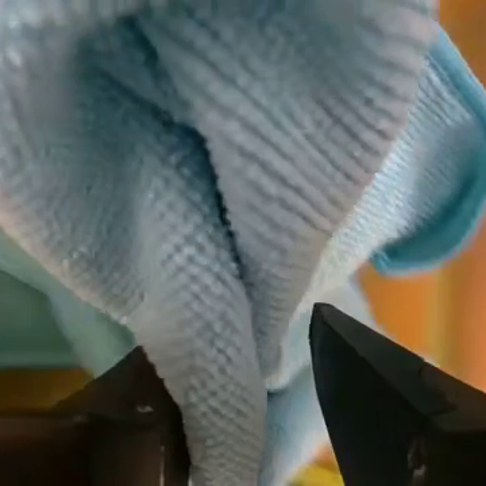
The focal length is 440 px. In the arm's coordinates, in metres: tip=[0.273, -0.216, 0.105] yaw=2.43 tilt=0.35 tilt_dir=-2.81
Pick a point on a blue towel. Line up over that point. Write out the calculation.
Blue towel: at (209, 147)
Going straight down, the gripper lands at: (246, 323)
Offset right in the picture ≈ -0.017 m
Offset up in the picture ≈ 0.037 m
Picture right, in the arm's axes = (cos(yaw), sin(yaw)) = (cos(2.43), sin(2.43)) = (-0.757, 0.653)
Picture up, in the arm's axes = (-sin(yaw), cos(yaw)) = (-0.653, -0.757)
Move = offset right * picture right + offset up * picture up = -0.017 * (-0.757, 0.653) + 0.037 * (-0.653, -0.757) = (-0.011, -0.039) m
Target = tip + move = (0.273, -0.216) + (-0.011, -0.039) = (0.262, -0.255) m
Distance to move = sqrt((-0.011)^2 + (-0.039)^2) = 0.041 m
Lined up to begin with (within 0.02 m)? 0.041 >= 0.02, so no
